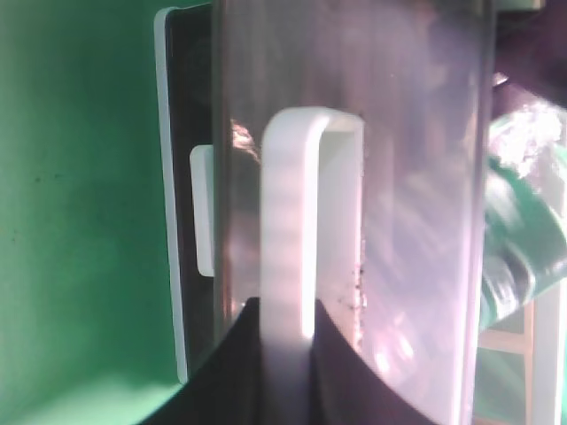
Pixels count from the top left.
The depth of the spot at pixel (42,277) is 29.5 centimetres.
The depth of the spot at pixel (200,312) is 37.6 centimetres.
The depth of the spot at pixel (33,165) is 29.3 centimetres.
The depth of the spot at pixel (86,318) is 32.7 centimetres.
